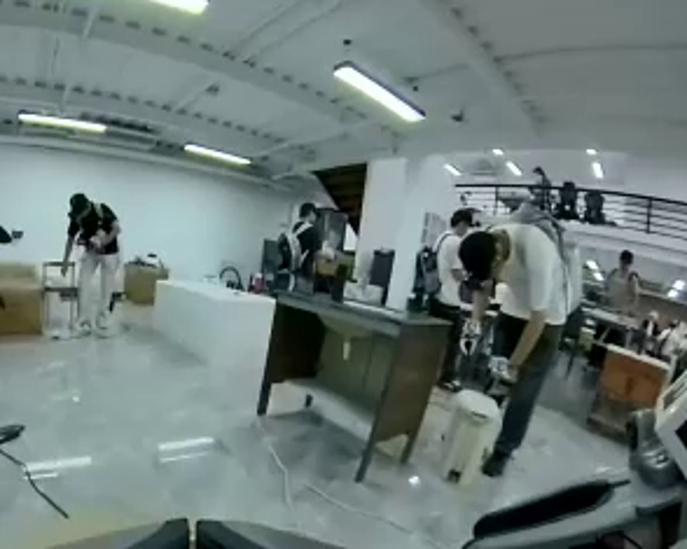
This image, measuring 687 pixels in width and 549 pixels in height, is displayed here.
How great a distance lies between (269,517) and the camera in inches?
44.13

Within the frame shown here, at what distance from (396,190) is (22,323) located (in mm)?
5239

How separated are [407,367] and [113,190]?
16.214ft

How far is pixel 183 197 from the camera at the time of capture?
17.095 ft

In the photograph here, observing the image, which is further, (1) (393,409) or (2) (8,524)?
(1) (393,409)

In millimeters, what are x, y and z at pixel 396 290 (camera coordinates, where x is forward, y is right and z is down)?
(5342, 739, 223)

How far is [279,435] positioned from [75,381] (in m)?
1.39

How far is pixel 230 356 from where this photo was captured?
2931mm

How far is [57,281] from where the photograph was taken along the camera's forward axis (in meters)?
3.18

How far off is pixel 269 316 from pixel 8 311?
253.3cm

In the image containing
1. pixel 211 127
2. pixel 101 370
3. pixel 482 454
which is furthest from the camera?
pixel 211 127

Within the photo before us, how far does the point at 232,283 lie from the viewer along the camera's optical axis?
4018 millimetres

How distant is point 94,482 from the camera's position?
0.94m

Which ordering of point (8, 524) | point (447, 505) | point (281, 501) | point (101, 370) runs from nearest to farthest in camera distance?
point (8, 524), point (281, 501), point (447, 505), point (101, 370)

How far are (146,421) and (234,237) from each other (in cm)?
451.8

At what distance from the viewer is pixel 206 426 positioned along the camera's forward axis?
170.0 centimetres

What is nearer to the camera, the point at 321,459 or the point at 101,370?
the point at 321,459

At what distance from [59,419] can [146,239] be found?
4.08m

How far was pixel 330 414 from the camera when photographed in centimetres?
235.3

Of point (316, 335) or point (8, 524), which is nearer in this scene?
point (8, 524)

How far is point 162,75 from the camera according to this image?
12.049 feet

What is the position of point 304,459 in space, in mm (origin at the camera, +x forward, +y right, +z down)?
(1648, -141, 912)

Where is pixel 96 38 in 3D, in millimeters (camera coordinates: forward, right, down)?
(2417, -1854, -2218)
